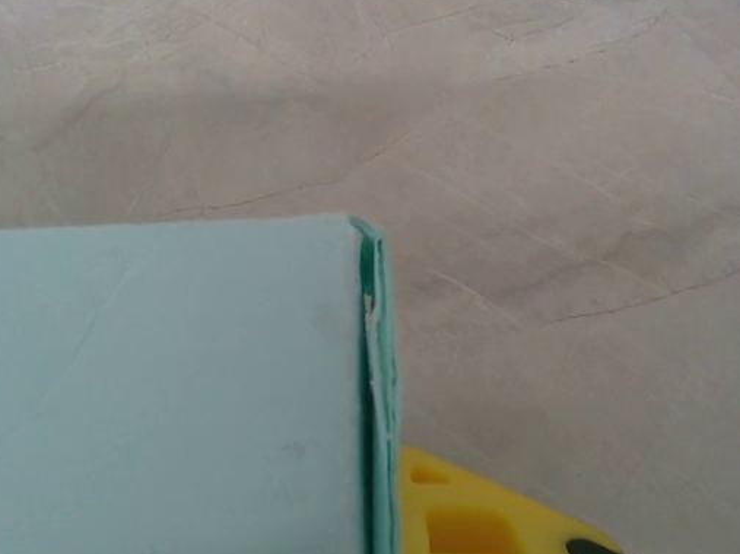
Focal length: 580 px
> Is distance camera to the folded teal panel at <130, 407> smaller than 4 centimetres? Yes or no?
no
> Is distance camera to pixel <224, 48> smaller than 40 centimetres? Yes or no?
yes
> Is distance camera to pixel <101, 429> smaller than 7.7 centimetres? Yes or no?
yes
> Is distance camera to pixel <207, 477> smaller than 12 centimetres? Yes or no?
yes
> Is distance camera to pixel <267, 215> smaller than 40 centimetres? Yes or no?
yes
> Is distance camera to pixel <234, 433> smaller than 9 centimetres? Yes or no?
yes
